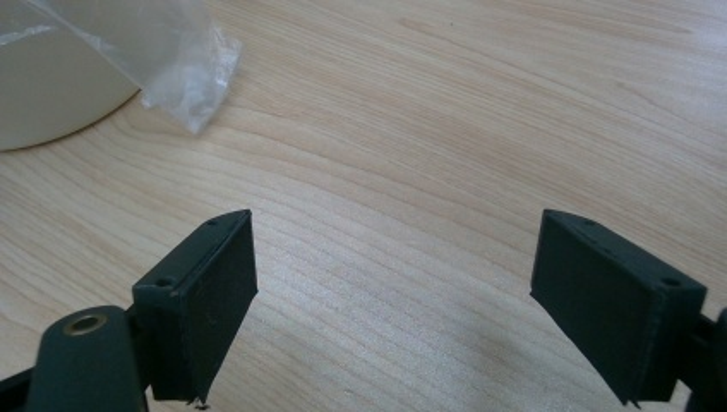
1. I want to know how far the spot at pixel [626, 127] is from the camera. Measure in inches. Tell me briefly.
Close to 6 in.
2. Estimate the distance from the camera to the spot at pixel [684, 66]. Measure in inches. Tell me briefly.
About 7 in.
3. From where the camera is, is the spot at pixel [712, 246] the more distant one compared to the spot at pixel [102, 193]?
Nope.
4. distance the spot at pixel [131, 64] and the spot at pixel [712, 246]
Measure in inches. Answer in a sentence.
I'd say 9 in.
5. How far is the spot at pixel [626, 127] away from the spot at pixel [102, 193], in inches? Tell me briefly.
Best guess: 9 in.
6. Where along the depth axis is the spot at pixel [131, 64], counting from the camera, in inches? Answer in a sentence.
It's 6 in away.
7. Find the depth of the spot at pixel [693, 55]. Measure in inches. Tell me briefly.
Roughly 7 in.
